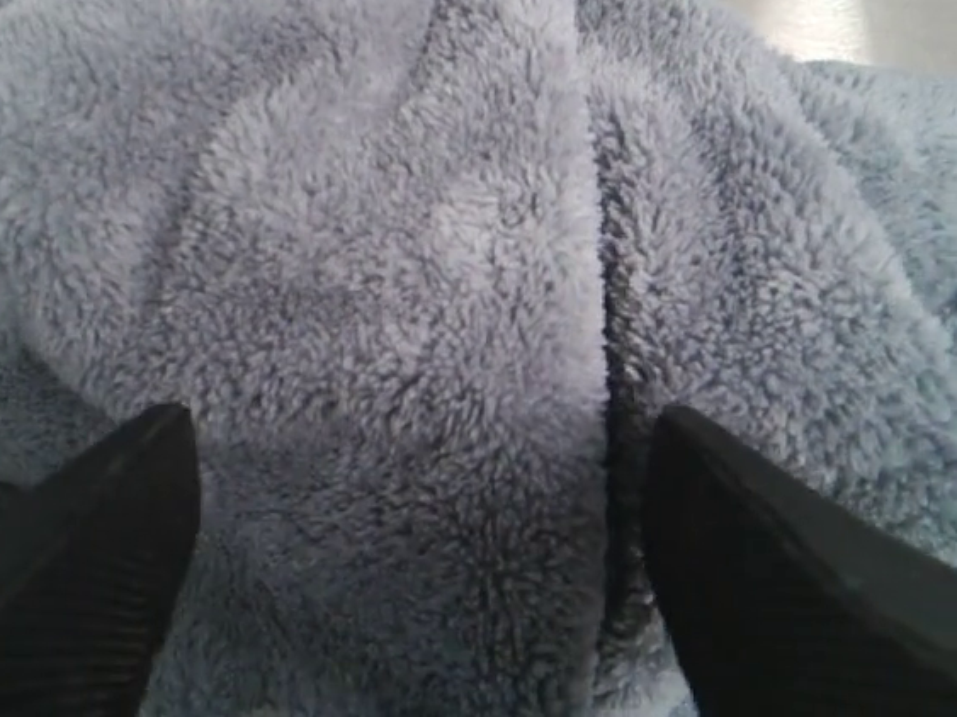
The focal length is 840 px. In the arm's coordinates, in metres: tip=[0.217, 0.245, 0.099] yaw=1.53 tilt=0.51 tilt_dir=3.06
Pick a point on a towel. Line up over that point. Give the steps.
Towel: pixel (403, 194)
Spot straight below the gripper: (420, 506)
Error right in the image: about -0.004 m
Error up in the image: about 0.047 m
Image right, in the arm's axes = (cos(yaw), sin(yaw)) = (cos(1.53), sin(1.53)) = (0.041, 0.999)
Image up, in the arm's axes = (-sin(yaw), cos(yaw)) = (-0.999, 0.041)
Move = error right * image right + error up * image up = -0.004 * (0.041, 0.999) + 0.047 * (-0.999, 0.041) = (-0.047, -0.002) m
New position = tip + move = (0.217, 0.245) + (-0.047, -0.002) = (0.170, 0.243) m
Length of the move = sqrt((-0.047)^2 + (-0.002)^2) = 0.047 m
Lined up to begin with (within 0.02 m)? 0.047 >= 0.02, so no
